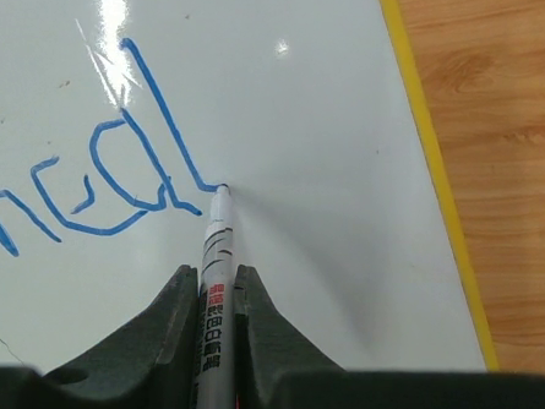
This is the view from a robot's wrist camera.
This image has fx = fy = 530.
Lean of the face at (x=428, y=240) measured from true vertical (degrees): 39°
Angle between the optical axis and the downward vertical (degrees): 27°
